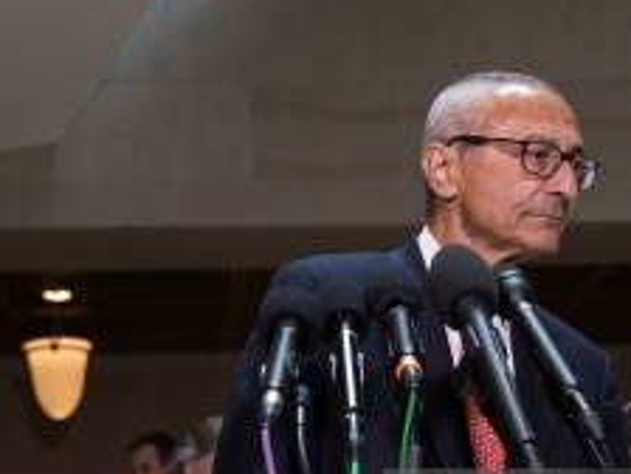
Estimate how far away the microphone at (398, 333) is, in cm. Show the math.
Edges: (388, 259), (399, 386)
Actual span parallel to the image plane ≈ 11.1 cm
Apparent span = √((399 − 388)² + (386 − 259)²) = 127 px
Focal length ≈ 1440 px
Distance from the camera = focal length × actual span ÷ apparent span = 1440 × 11.1 ÷ 127 = 125.9 cm
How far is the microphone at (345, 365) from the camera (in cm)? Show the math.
Edges: (345, 291), (350, 459)
Actual span parallel to the image plane ≈ 14.6 cm
Apparent span = √((350 − 345)² + (459 − 291)²) = 168 px
Distance from the camera = focal length × actual span ÷ apparent span = 1440 × 14.6 ÷ 168 = 125.1 cm
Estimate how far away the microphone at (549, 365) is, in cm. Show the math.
Edges: (502, 269), (603, 466)
Actual span parallel to the image plane ≈ 18.5 cm
Apparent span = √((603 − 502)² + (466 − 269)²) = 221 px
Distance from the camera = focal length × actual span ÷ apparent span = 1440 × 18.5 ÷ 221 = 120.5 cm
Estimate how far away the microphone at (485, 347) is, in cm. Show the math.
Edges: (450, 246), (534, 469)
Actual span parallel to the image plane ≈ 20.2 cm
Apparent span = √((534 − 450)² + (469 − 246)²) = 238 px
Distance from the camera = focal length × actual span ÷ apparent span = 1440 × 20.2 ÷ 238 = 122.2 cm
